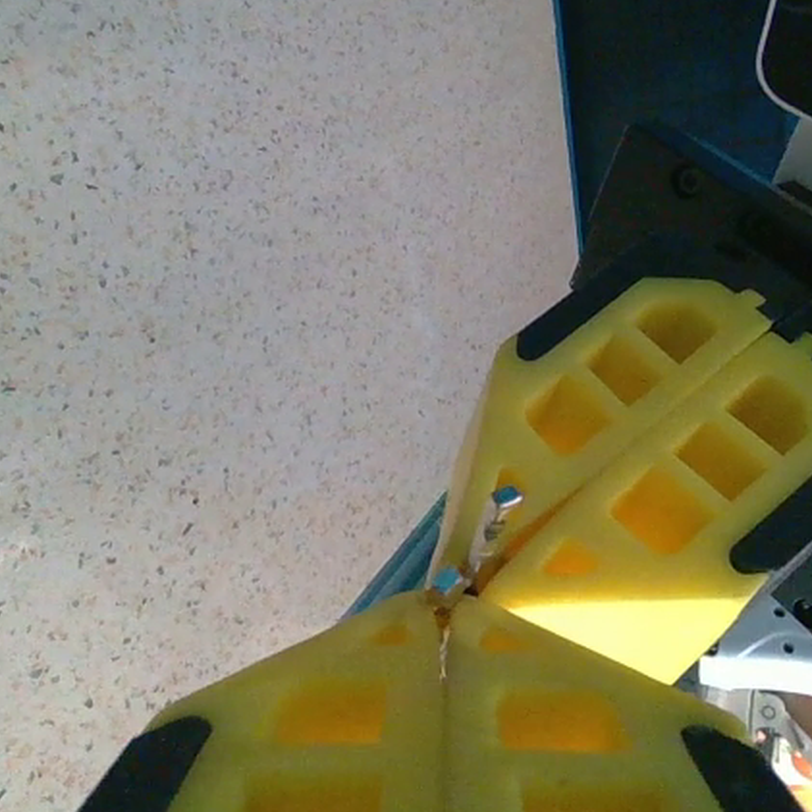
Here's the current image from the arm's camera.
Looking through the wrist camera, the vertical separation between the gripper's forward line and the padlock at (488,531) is 0.3 inches up.
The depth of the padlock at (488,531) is 3.9 inches.
